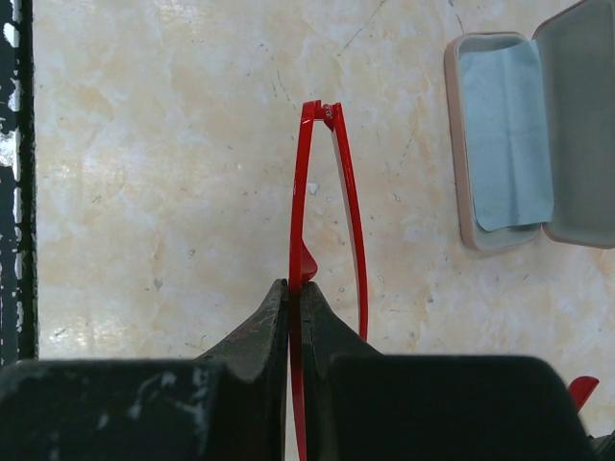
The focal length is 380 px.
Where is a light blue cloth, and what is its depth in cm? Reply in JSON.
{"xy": [506, 138], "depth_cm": 29.7}
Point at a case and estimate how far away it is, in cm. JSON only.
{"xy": [575, 40], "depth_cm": 24.9}
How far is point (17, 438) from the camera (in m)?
0.029
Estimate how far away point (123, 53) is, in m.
0.218
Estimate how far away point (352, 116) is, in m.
0.263
